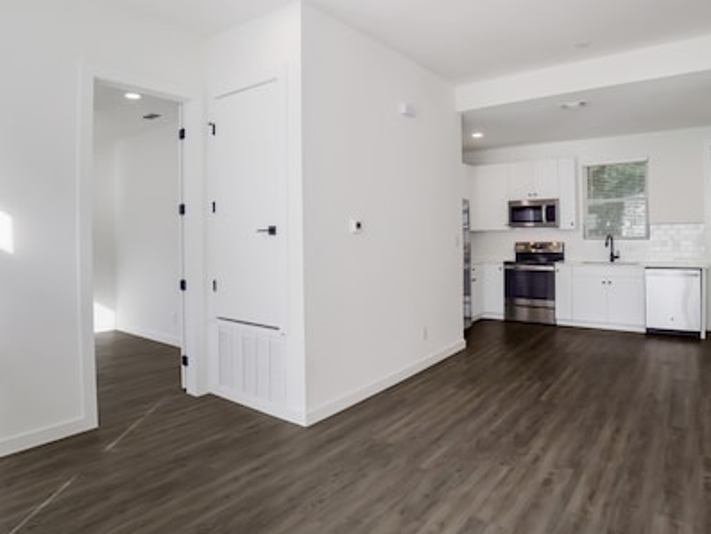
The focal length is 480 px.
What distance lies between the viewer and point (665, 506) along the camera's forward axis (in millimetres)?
2433

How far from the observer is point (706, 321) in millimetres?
6549

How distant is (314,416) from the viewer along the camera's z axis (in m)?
3.48

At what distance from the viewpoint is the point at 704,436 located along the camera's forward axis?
3244 mm

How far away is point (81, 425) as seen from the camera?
330cm

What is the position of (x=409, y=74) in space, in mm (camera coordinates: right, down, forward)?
(502, -1832, 4505)

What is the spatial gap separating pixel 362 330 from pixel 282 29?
7.88 ft

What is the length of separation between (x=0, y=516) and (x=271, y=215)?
229 cm

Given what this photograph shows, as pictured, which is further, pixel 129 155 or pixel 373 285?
pixel 129 155

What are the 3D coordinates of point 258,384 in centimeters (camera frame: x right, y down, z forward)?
(-75, 90, 373)

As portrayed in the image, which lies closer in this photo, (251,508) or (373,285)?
(251,508)

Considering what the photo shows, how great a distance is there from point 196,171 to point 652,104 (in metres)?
4.83

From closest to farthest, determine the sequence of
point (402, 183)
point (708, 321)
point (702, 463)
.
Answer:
1. point (702, 463)
2. point (402, 183)
3. point (708, 321)

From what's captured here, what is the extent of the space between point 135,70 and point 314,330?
237 cm

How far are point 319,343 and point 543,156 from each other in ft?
18.6

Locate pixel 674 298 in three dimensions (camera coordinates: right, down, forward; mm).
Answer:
(4031, 386, 6220)

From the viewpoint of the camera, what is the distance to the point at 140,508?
7.92 feet

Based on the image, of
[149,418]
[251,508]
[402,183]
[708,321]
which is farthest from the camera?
[708,321]

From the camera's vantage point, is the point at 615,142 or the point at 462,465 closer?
the point at 462,465

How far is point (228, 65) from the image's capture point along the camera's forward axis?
12.6 feet

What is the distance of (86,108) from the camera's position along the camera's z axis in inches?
128

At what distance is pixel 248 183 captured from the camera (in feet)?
12.2

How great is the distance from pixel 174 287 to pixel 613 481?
505cm
